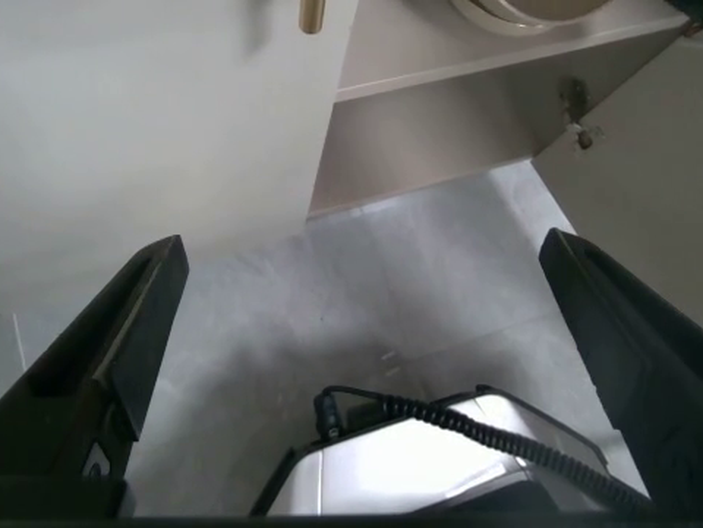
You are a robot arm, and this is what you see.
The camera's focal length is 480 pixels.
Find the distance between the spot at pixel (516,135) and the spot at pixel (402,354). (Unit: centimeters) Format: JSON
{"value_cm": 38.7}
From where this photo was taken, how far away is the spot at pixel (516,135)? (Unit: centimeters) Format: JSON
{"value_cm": 75.5}
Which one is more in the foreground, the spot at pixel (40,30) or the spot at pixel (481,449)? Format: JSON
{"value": "spot at pixel (40,30)"}
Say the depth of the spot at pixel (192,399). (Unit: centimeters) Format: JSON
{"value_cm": 69.0}
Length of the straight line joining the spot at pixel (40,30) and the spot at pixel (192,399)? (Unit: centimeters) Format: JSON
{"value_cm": 58.4}
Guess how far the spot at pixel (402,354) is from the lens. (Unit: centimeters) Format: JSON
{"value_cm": 77.3}
